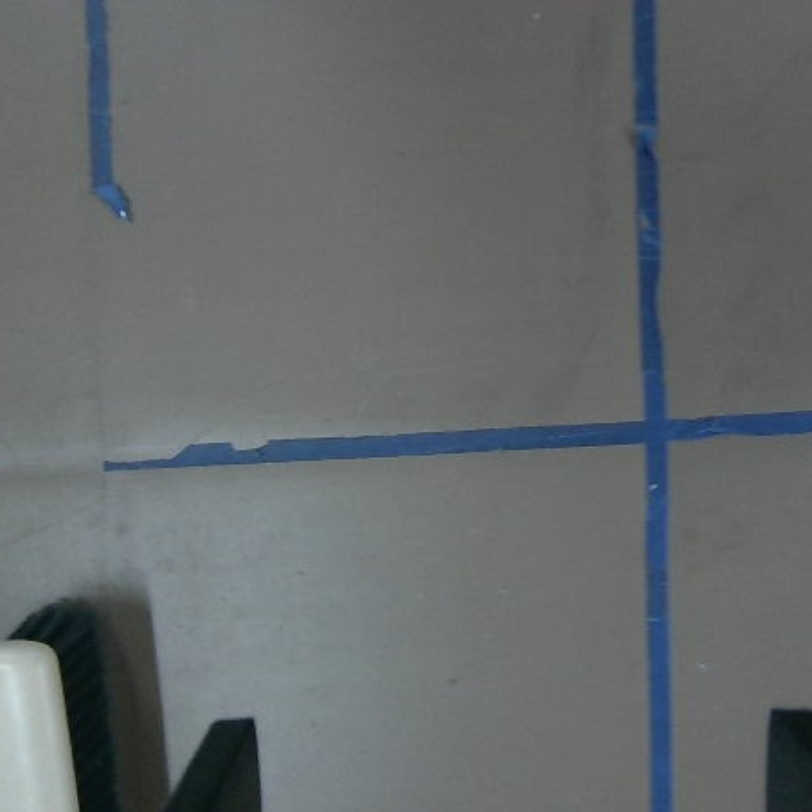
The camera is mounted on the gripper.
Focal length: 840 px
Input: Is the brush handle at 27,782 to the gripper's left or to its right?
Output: left
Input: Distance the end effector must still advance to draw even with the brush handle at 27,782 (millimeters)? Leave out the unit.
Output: 185
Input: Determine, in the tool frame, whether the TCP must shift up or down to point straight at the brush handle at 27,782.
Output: down
